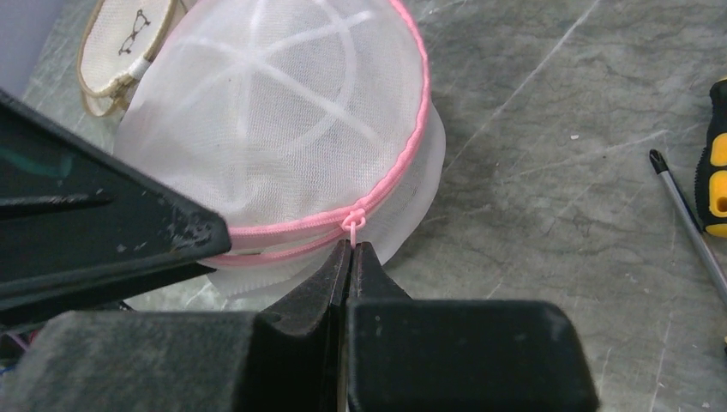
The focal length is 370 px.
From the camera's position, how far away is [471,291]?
0.234 metres

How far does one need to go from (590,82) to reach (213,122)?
22.3cm

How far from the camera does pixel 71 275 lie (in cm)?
9.7

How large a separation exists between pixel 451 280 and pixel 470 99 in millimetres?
126

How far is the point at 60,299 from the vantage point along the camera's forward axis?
142 mm

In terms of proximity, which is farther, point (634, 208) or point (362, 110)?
point (634, 208)

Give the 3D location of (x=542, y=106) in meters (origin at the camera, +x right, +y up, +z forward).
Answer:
(0.112, 0.064, 0.241)

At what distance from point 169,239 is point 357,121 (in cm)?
8.3

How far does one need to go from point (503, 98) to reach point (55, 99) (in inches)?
22.70

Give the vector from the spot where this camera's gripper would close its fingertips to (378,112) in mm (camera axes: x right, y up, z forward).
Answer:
(9, 58, 10)

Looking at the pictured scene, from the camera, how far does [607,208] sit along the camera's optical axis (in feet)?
0.702

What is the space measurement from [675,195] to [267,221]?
0.211 metres

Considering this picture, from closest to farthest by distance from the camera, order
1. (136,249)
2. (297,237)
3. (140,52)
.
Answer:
(136,249) < (297,237) < (140,52)

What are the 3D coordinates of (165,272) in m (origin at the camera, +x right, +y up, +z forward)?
(-0.088, -0.029, 0.159)

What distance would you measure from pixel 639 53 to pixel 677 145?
2.46 inches

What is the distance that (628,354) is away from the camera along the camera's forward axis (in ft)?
0.639

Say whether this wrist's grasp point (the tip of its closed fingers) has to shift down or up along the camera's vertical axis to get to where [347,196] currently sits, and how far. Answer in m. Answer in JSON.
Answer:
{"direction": "up", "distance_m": 0.022}

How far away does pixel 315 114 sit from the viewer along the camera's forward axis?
150 millimetres

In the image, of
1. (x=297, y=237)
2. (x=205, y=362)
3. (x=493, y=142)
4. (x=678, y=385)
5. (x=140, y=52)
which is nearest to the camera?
(x=205, y=362)

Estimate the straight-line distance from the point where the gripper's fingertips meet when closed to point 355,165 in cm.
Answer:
3.5

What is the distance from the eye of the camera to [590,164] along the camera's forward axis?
0.223 m

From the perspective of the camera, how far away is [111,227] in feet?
0.355

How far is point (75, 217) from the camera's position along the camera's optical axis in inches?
4.12

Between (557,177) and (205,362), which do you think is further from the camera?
(557,177)

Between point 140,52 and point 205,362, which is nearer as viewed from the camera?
point 205,362

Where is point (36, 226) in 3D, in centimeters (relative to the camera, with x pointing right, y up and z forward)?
(-9.0, -0.6, 10.0)

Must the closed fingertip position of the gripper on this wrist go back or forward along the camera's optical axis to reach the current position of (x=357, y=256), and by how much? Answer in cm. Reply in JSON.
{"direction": "back", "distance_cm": 2.6}
